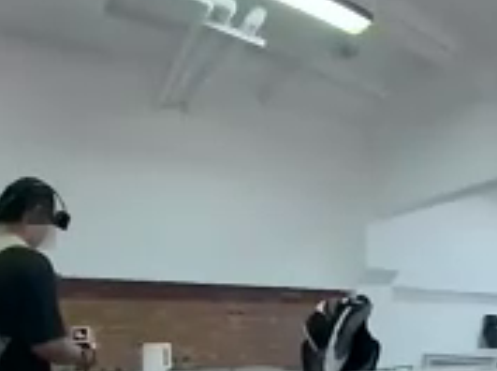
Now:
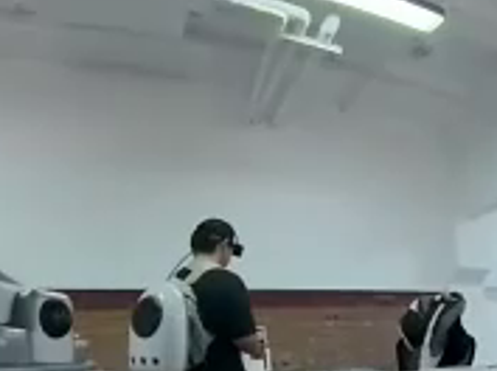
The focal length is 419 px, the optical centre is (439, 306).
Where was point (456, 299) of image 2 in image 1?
[363, 302]
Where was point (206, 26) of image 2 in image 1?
[128, 5]
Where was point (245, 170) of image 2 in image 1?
[153, 154]
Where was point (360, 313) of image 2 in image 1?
[265, 309]
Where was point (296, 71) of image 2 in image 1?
[216, 59]
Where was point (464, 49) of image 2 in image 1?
[389, 53]
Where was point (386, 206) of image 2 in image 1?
[297, 203]
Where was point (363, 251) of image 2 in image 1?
[272, 247]
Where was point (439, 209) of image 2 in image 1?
[351, 209]
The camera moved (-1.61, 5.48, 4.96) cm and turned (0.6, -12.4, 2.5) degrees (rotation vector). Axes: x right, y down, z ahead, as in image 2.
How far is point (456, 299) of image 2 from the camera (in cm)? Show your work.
In image 1: (363, 302)
Lens distortion: small
Without the rotation = (363, 302) rotated by (-0.6, 12.4, -2.5) degrees = (454, 308)
Shift in y = 308 − 299 = 9 px, too small to triangulate
Depth ≈ 232.3 cm
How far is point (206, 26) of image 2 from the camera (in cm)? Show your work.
In image 1: (128, 5)
Lens distortion: too large to triangulate
Depth ≈ 185.9 cm
